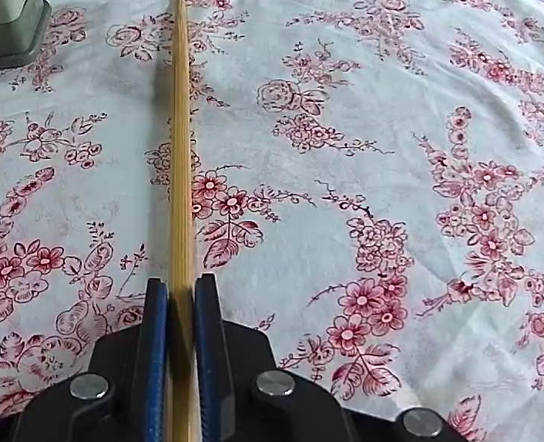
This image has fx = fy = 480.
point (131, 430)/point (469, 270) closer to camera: Point (131, 430)
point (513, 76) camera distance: 22.0 cm
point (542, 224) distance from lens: 16.3 cm
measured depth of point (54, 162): 16.0 cm
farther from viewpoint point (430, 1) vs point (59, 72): Point (430, 1)
